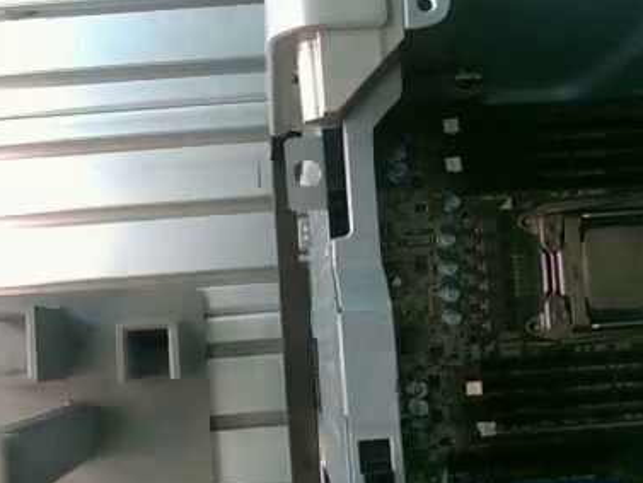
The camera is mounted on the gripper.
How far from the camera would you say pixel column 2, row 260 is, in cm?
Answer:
36.5
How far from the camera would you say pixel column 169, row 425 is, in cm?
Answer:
35.5
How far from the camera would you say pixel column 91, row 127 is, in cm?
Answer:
37.9
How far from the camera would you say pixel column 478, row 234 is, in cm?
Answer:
36.7
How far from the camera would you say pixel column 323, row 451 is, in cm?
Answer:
32.1
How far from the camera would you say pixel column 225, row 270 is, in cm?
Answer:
37.3
